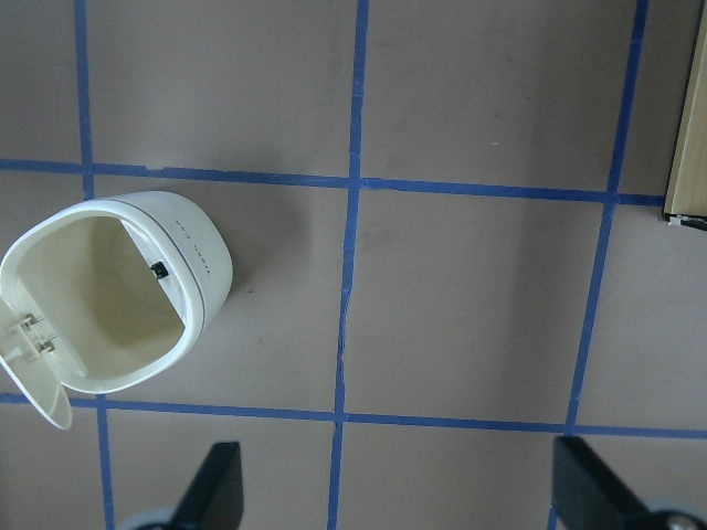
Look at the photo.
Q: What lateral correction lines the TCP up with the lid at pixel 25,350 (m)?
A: 0.235 meters to the left
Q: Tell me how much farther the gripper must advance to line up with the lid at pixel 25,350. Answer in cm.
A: about 18.3 centimeters
